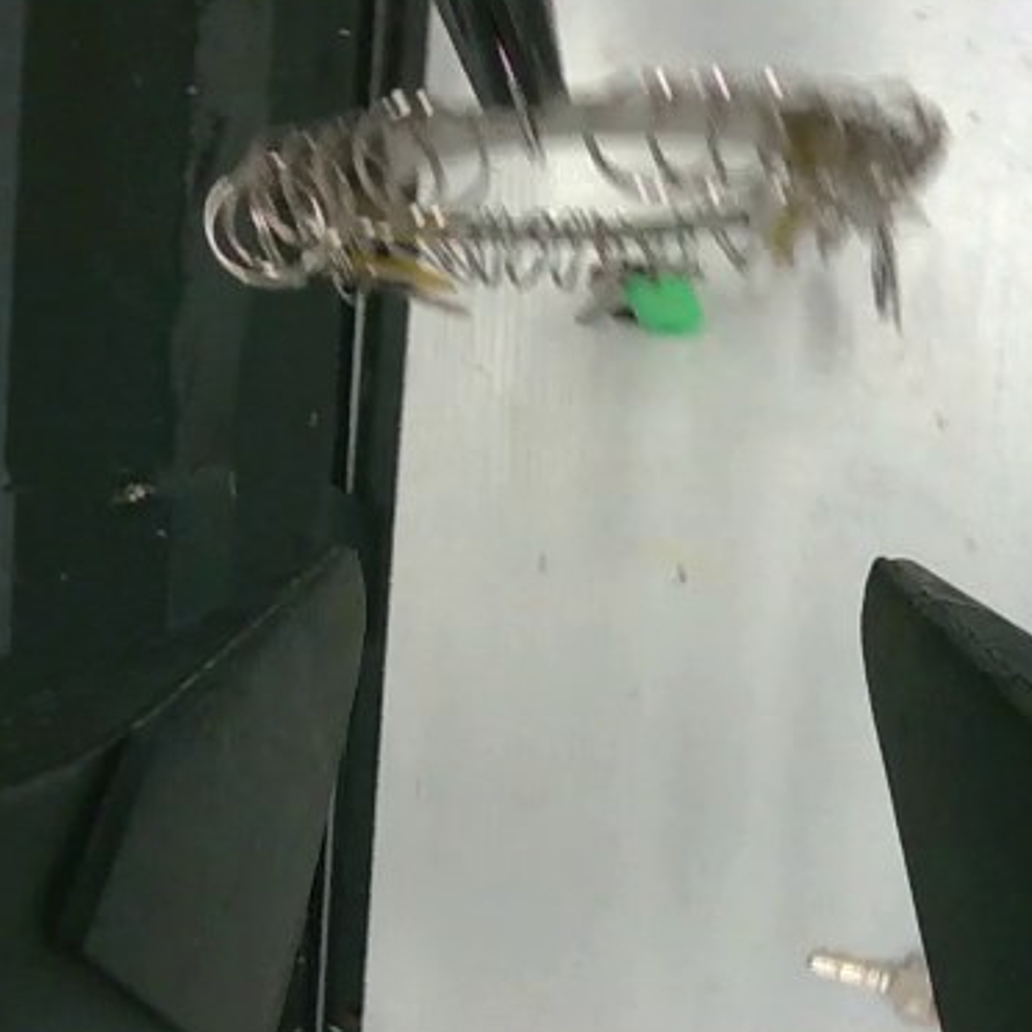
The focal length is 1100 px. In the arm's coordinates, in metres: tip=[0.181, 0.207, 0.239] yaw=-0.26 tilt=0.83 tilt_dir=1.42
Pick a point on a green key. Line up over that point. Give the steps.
Green key: at (658, 303)
Going straight down, the gripper lands at: (702, 470)
Gap right in the image ≈ -0.015 m
Gap up in the image ≈ 0.058 m
Image right, in the arm's axes = (cos(yaw), sin(yaw)) = (cos(-0.26), sin(-0.26)) = (0.966, -0.257)
Image up, in the arm's axes = (-sin(yaw), cos(yaw)) = (0.257, 0.966)
Move = gap right × image right + gap up × image up = -0.015 × (0.966, -0.257) + 0.058 × (0.257, 0.966) = (0.000, 0.060) m
Target = tip + move = (0.181, 0.207) + (0.000, 0.060) = (0.181, 0.267) m
Length of the move = √(0.000² + 0.060²) = 0.060 m
Lined up before moving (within 0.02 m)? 0.060 ≥ 0.02, so no
